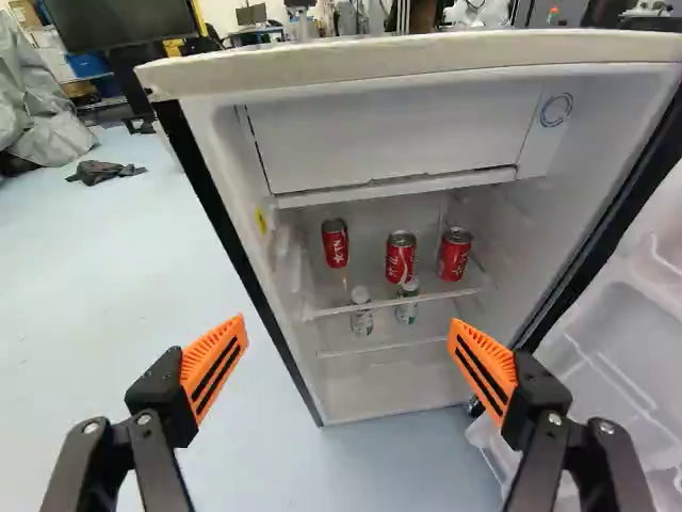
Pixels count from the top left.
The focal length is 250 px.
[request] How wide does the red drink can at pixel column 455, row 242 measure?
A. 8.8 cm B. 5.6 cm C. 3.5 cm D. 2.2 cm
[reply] B.
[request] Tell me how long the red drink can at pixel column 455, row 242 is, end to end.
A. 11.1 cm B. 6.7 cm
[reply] A.
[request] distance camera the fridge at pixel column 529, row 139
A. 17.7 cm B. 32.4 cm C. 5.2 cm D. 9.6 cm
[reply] B.
